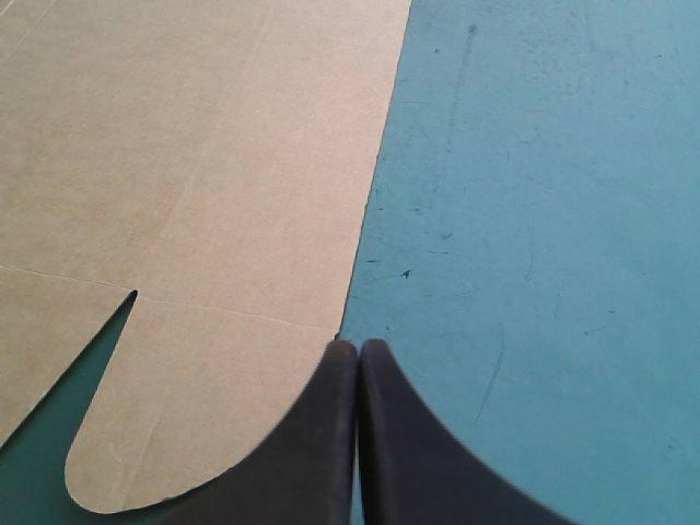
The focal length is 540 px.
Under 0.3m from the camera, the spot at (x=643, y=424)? yep
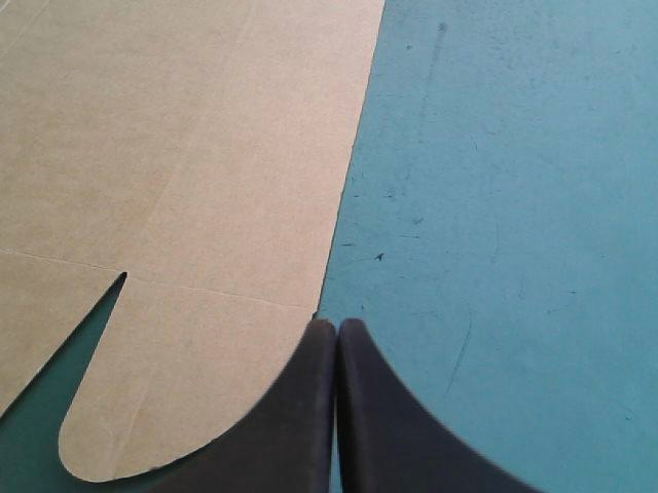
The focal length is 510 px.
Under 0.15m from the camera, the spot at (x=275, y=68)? nope
